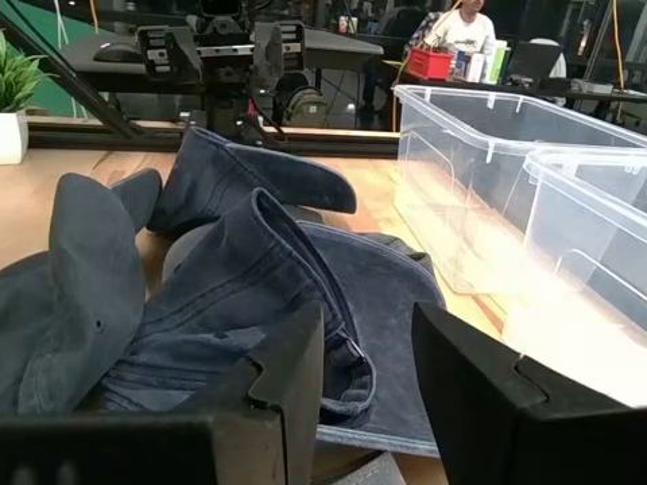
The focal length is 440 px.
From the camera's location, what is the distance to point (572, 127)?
465 mm

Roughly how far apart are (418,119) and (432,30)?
2358 mm

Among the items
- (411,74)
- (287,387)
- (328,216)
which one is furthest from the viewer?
(411,74)

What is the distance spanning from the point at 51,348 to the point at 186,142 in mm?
211

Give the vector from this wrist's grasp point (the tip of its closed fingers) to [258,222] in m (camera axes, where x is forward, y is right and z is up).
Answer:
(0.158, -0.053, 0.031)

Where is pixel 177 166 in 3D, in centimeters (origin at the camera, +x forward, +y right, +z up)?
(38.0, -12.6, 6.6)

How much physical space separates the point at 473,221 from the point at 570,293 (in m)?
0.111

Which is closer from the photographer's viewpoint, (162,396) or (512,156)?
(162,396)

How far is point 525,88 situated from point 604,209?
8.696 ft

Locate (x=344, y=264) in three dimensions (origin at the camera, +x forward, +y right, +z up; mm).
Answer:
(290, 14, -15)

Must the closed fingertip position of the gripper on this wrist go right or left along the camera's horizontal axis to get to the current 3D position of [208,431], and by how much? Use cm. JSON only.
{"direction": "left", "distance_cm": 2.2}

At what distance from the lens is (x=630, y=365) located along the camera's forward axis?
228 millimetres

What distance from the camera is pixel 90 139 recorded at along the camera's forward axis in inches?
26.72

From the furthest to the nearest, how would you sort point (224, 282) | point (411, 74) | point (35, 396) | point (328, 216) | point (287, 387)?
point (411, 74) > point (328, 216) > point (224, 282) > point (35, 396) > point (287, 387)

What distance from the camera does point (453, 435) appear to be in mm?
79

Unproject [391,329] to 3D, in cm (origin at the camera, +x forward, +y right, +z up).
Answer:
(28.7, 4.5, -5.7)

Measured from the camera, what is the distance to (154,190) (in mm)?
369

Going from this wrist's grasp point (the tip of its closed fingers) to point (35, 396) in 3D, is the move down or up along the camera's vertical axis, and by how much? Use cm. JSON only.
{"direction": "down", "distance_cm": 5.4}

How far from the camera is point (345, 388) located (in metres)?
0.252

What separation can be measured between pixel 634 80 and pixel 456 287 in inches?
203.93

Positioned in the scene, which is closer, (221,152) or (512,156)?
(512,156)

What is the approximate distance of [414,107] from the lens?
0.455 m

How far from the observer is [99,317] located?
22.7 centimetres

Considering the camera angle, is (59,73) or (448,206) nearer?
(448,206)

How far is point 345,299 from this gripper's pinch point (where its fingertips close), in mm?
164

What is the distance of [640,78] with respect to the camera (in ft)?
14.016

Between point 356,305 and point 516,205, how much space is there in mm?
154
